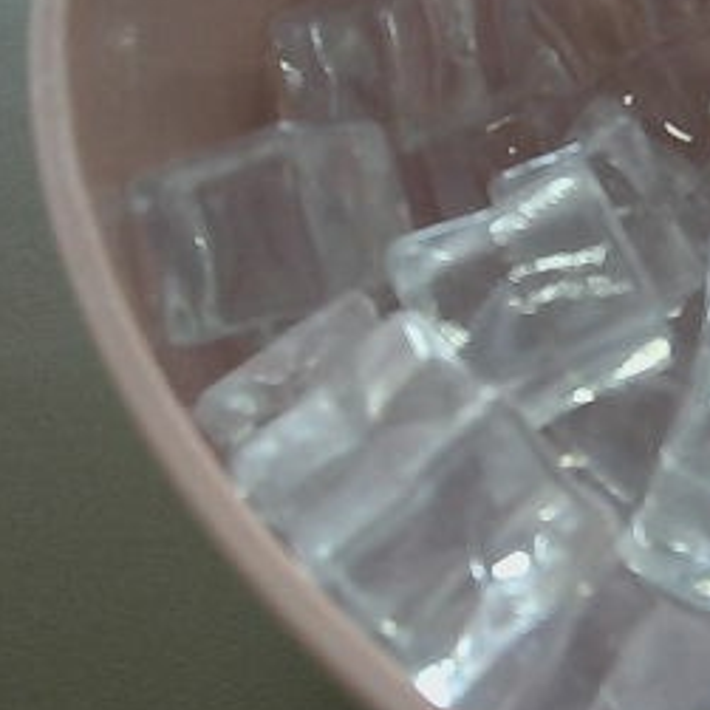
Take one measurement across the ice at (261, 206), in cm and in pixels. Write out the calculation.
True span ≈ 2.0 cm
Endpoints: (238, 141), (302, 316)
Apparent span = √((302 − 238)² + (316 − 141)²) = 186 px
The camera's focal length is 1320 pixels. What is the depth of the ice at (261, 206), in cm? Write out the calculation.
Depth = focal length × true span / apparent span = 1320 × 2.0 / 186 = 14.2 cm
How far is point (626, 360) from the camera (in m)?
0.15
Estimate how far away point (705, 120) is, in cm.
21.2
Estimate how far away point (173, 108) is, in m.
0.16
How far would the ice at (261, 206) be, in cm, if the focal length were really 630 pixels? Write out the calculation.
Depth = focal length × true span / apparent span = 630 × 2.0 / 186 = 6.8 cm
